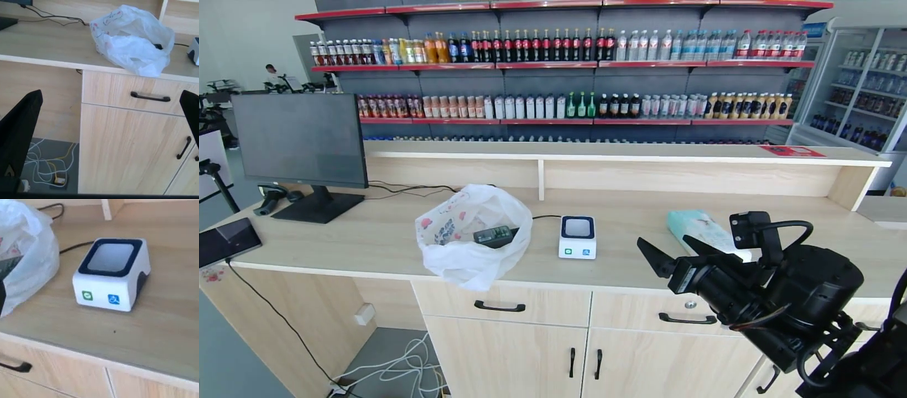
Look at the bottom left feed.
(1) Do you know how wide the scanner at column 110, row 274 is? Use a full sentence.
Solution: The true width of the scanner at column 110, row 274 is 4.3 inches.
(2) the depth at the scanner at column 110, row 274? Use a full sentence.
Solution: From the viewpoint of this photo, the scanner at column 110, row 274 is 14.9 inches away.
